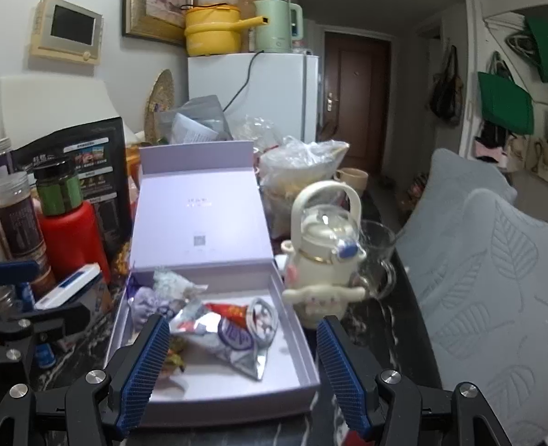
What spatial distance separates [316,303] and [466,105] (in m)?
1.890

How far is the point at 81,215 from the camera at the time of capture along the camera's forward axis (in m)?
0.351

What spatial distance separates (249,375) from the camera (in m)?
0.303

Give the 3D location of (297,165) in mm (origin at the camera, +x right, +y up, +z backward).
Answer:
(44, 107, -527)

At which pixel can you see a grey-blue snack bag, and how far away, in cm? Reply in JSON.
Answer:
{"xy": [226, 335], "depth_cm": 30.1}

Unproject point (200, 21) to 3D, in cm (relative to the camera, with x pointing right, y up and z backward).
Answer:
(-25.2, 76.7, -85.4)

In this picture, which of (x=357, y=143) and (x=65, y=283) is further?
(x=357, y=143)

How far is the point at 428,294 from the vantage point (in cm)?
51.0

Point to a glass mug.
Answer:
[379,261]

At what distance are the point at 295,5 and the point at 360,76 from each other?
2892 millimetres

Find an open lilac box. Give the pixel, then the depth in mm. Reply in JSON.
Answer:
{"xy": [296, 344], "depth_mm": 320}

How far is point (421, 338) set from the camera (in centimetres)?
36.8

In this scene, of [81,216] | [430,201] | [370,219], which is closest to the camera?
[81,216]

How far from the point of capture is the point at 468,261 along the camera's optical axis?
43.3 cm

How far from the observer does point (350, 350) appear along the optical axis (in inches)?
3.61

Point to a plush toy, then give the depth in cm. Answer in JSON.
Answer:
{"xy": [151, 303], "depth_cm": 30.8}

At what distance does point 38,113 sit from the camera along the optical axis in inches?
16.22

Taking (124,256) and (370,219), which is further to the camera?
(370,219)

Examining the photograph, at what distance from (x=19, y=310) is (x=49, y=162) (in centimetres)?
21.7

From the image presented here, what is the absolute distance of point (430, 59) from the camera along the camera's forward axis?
2.272 metres

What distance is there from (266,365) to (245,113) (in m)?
0.944
